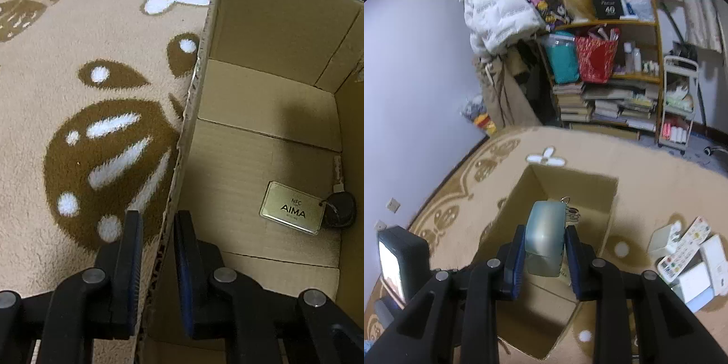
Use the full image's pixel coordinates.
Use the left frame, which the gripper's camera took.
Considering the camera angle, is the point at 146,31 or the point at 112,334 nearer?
the point at 112,334

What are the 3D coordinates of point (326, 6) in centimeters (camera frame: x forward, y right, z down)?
(16.3, 10.9, -12.1)

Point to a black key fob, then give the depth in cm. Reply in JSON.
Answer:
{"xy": [339, 209], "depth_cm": 19.6}

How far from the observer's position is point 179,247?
0.314 feet

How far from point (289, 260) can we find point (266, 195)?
51 millimetres

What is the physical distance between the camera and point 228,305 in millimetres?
75

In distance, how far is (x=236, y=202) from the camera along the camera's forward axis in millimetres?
204

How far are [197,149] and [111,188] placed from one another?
69 mm

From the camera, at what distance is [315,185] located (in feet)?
0.701

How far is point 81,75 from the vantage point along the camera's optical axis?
0.755ft

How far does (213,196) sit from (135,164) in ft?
0.194

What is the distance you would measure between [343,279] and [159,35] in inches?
10.57

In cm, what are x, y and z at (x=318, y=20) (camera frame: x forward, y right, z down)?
(17.7, 10.6, -11.7)

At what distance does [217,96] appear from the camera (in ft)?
0.758

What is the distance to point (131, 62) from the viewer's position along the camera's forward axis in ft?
0.784

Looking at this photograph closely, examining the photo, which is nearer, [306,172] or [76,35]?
[306,172]

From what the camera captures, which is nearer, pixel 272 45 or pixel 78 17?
pixel 272 45

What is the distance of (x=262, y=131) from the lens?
22.4 centimetres

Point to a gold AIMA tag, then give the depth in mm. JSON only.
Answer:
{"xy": [292, 206], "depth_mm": 206}
